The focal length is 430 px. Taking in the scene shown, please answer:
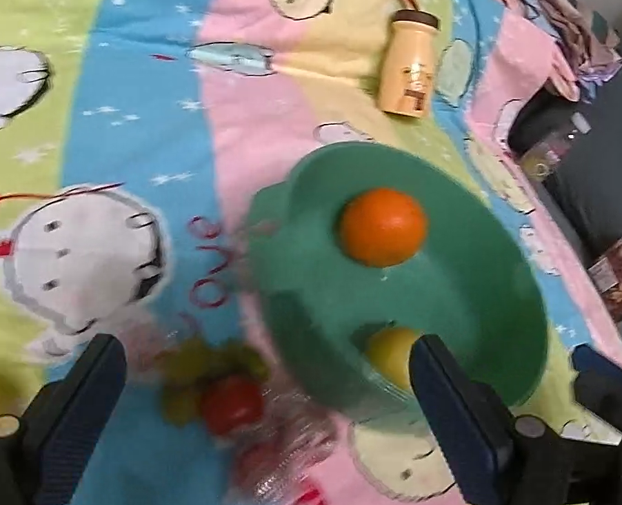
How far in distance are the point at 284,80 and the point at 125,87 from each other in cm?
19.5

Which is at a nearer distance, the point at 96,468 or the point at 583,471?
the point at 583,471

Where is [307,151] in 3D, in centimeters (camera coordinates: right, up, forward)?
(-0.2, 9.3, 38.2)

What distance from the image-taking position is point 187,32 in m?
0.416

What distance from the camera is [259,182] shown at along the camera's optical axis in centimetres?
33.5

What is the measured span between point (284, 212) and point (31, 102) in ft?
0.788

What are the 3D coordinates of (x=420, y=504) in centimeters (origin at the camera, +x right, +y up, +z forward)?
(7.2, -15.8, 22.6)

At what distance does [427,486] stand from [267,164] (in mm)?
276

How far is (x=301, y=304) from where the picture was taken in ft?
0.631

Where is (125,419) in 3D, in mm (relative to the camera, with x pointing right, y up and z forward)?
(-93, -87, 189)

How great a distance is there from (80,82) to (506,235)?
386mm

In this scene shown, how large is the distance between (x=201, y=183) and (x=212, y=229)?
1.66 inches

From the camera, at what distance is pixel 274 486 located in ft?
0.602

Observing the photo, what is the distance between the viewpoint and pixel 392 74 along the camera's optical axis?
0.493 metres

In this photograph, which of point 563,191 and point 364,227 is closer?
point 364,227

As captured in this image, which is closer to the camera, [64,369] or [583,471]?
[583,471]

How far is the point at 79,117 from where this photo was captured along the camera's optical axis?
0.290 metres

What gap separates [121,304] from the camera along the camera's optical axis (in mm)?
224

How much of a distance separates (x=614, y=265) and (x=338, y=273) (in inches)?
22.09

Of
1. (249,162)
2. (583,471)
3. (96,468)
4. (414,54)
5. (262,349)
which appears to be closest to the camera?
(583,471)

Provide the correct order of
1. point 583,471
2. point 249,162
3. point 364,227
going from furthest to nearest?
point 249,162 → point 364,227 → point 583,471

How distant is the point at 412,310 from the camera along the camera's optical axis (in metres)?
0.330

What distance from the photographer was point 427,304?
339 mm
